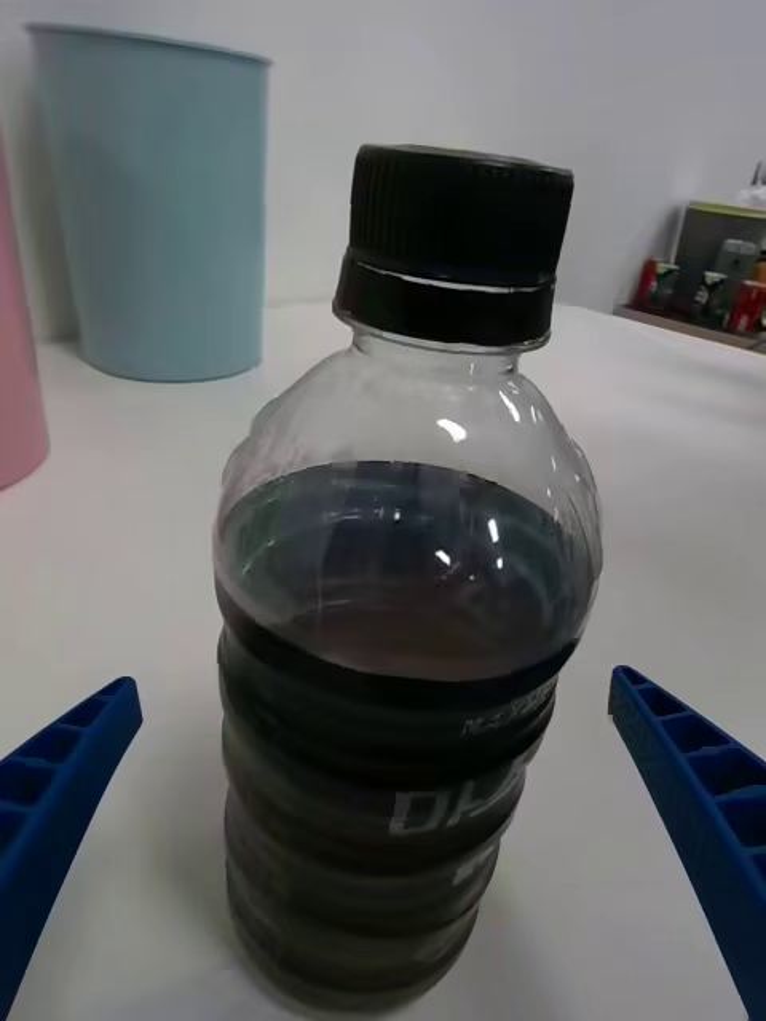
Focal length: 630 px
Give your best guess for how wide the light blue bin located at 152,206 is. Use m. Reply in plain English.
Somewhere near 0.148m.
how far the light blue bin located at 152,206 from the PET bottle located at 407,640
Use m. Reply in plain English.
Estimated: 0.436m.
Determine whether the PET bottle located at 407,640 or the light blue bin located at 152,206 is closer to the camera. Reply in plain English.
It looks like the PET bottle is nearer.
